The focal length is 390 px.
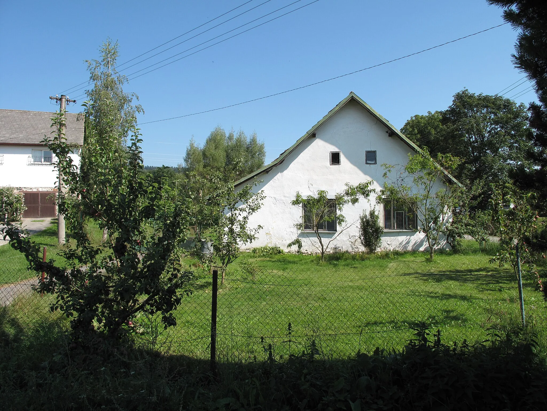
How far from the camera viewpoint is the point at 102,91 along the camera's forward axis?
19.7 metres

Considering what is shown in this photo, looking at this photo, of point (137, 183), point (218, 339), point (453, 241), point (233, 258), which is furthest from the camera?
point (453, 241)

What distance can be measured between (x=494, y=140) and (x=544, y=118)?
3274 centimetres

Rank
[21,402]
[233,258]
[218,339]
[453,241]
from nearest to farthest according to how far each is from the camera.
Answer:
[21,402] < [218,339] < [233,258] < [453,241]

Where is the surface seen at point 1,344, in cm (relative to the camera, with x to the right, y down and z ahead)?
(-350, 178, 500)

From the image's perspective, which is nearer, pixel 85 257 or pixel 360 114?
pixel 85 257

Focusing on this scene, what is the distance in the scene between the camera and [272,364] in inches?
163

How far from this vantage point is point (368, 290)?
29.1ft

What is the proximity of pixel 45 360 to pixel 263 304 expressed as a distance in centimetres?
425

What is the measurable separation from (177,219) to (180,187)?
100 centimetres

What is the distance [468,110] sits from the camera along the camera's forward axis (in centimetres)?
3469

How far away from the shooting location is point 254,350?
5.11 meters

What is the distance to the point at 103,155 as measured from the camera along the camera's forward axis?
14.7 ft

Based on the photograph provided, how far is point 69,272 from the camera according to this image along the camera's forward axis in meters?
4.74

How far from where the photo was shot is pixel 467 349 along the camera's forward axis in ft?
15.3

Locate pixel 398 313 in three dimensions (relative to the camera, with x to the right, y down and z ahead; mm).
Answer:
(2297, 1974, 7129)

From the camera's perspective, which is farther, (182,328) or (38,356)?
(182,328)

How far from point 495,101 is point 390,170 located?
75.1 feet

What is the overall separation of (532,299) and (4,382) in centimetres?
903

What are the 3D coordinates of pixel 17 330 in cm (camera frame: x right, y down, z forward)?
(-367, 178, 558)

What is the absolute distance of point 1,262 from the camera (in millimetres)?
12375

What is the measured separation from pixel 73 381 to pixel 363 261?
11834mm

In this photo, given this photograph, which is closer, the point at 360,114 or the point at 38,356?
the point at 38,356
